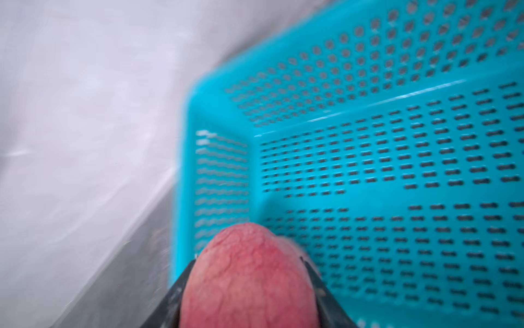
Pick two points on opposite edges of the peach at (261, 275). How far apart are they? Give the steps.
Physical size ≈ 4.5 cm
Opposite edges: (189, 275), (308, 275)
Size in the image = 308 - 189 = 119 px
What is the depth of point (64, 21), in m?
0.165
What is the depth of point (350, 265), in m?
0.193
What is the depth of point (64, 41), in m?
0.174
